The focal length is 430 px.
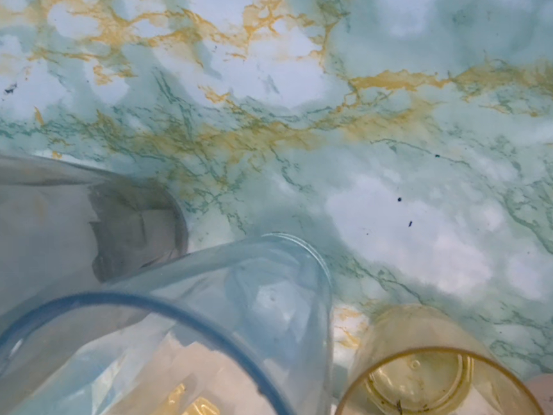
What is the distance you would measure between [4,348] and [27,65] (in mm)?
196

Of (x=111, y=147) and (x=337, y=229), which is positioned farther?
(x=111, y=147)

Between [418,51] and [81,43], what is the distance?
0.579ft

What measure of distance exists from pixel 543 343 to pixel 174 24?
0.781 ft

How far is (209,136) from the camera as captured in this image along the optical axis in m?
0.229

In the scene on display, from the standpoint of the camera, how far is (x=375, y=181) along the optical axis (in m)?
0.213

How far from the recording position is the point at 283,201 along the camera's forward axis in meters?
0.223

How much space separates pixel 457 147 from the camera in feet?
0.668

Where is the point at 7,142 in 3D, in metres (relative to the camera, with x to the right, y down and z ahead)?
(-0.151, -0.034, 0.254)

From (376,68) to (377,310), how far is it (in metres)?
0.113

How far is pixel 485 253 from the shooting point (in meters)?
0.205

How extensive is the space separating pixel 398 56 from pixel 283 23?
0.192 feet

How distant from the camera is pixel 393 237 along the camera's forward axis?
0.700 feet

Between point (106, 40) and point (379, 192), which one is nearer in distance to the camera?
point (379, 192)

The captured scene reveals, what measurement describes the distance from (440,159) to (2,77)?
9.48 inches

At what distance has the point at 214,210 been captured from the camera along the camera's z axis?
0.231m

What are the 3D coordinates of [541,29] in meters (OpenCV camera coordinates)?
(0.122, -0.076, 0.192)

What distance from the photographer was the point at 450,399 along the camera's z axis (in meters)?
0.210

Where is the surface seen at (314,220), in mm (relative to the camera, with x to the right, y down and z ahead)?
(21, 7, 221)

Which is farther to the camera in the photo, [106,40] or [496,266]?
[106,40]

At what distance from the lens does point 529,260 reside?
201 millimetres
